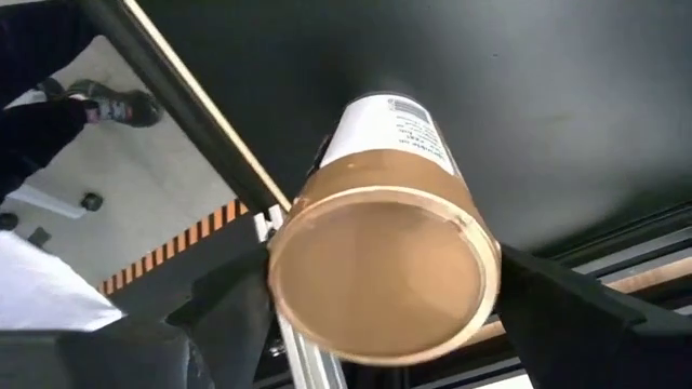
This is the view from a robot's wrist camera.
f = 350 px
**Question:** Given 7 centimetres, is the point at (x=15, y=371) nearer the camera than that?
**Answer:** yes

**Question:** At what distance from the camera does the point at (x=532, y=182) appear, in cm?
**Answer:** 18.8 centimetres

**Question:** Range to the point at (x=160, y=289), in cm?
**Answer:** 147.6 centimetres

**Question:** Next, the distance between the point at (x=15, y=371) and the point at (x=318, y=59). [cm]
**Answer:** 15.9 centimetres

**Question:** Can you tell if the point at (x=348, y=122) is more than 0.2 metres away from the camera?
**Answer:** no

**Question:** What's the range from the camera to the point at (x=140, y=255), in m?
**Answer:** 1.431 metres

